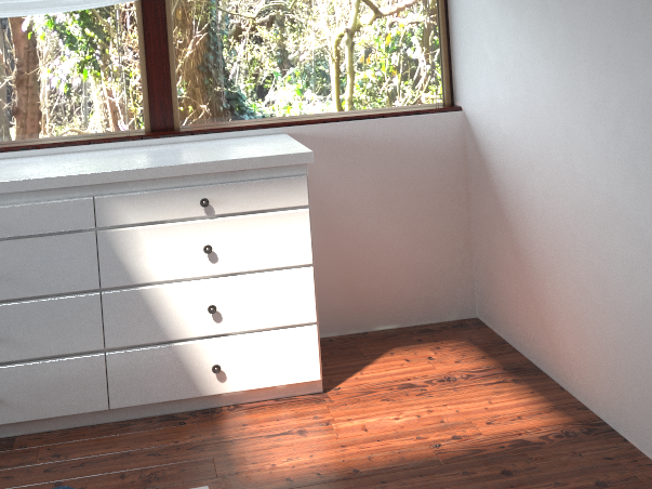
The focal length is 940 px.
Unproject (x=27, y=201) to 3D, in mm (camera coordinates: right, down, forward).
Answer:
(-1018, -142, 3232)

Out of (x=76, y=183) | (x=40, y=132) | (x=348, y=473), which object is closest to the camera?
(x=348, y=473)

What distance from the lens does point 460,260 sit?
4241mm

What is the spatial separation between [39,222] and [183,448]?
878 mm

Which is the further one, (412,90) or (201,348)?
(412,90)

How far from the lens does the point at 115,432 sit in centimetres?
340

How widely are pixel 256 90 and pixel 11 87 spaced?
40.1 inches

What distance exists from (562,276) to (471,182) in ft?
2.77

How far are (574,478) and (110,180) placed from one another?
1.71 metres

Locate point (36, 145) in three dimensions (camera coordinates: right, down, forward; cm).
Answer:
(-117, -39, 377)

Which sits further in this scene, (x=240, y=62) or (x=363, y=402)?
(x=240, y=62)

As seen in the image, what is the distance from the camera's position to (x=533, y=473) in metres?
2.97

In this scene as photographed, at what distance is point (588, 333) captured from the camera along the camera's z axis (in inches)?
129

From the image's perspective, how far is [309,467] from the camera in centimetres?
308

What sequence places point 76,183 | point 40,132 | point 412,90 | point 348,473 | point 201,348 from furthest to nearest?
point 412,90, point 40,132, point 201,348, point 76,183, point 348,473

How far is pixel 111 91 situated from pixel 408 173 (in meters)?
1.31

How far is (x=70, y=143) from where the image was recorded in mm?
3793

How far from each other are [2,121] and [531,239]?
7.04 feet

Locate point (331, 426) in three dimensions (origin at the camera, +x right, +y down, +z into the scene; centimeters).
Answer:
(1, 59, 335)

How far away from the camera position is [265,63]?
3989 mm

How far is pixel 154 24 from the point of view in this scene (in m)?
3.85

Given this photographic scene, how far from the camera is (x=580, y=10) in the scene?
2.94 meters

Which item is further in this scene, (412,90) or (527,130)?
(412,90)
